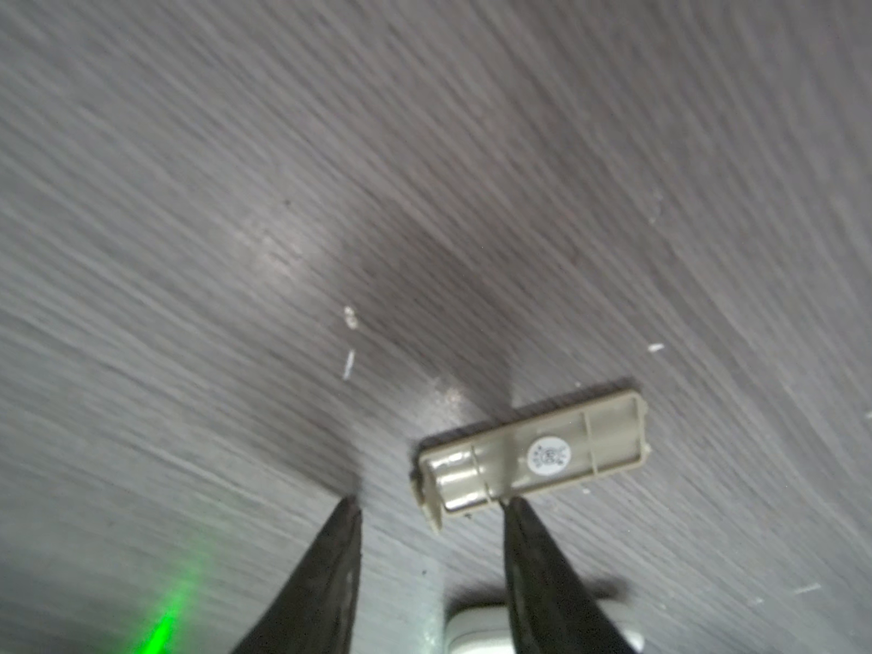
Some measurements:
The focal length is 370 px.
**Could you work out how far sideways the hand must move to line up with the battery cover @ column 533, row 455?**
28 mm to the right

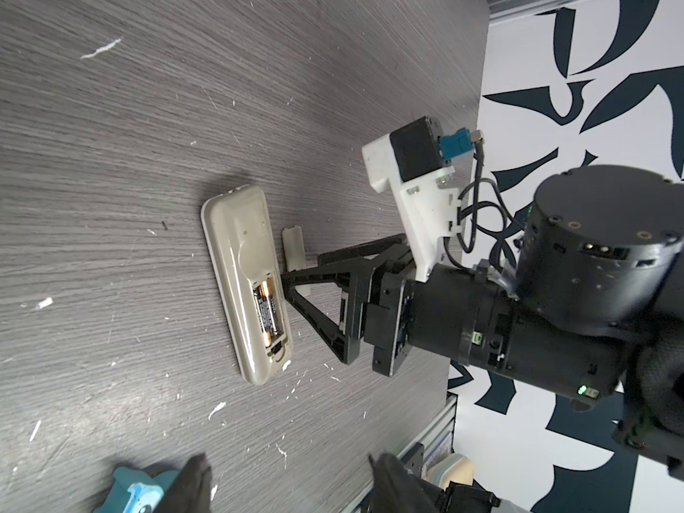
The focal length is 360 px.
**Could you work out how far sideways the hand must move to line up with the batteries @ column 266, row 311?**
13 mm to the left

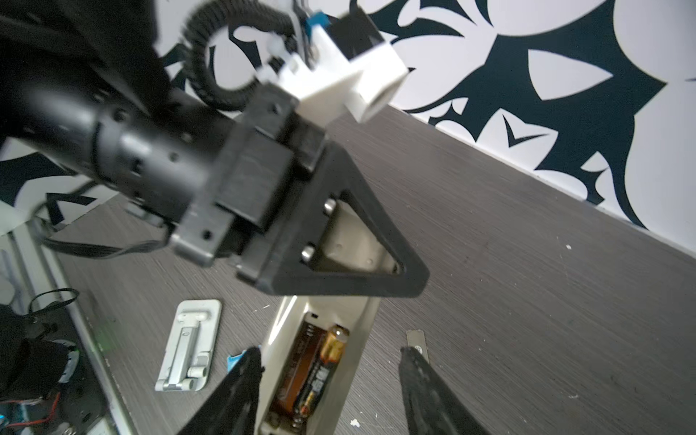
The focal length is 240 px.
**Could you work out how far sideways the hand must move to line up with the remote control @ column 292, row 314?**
18 mm to the left

